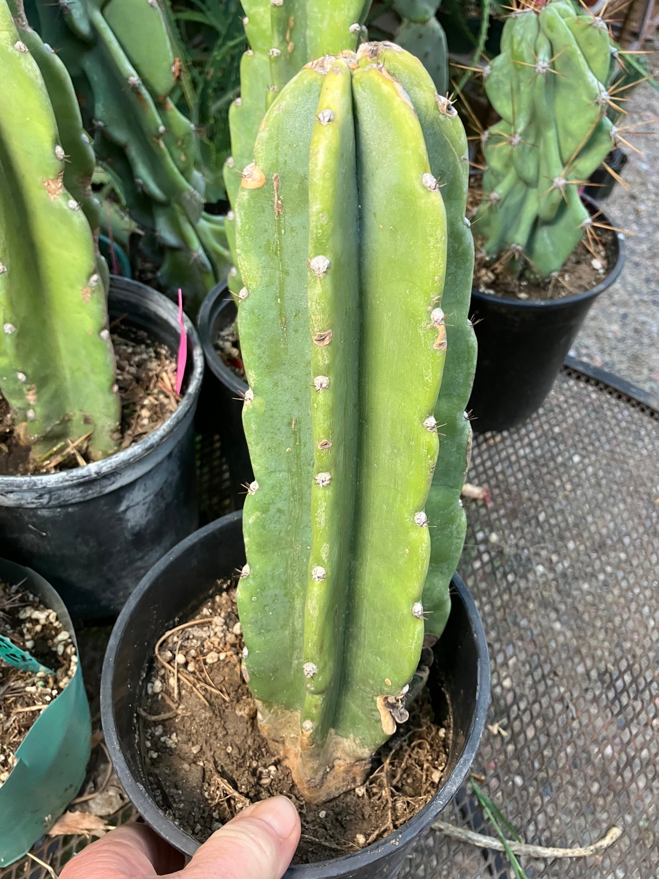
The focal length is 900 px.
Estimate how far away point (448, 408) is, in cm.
40.2
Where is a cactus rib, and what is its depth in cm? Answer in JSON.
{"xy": [336, 413], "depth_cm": 35.8}
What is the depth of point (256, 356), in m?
0.370
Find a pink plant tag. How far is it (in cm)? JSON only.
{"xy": [181, 346], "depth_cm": 55.2}
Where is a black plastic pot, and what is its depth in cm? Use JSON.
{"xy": [525, 348], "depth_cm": 71.6}
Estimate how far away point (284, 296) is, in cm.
36.4
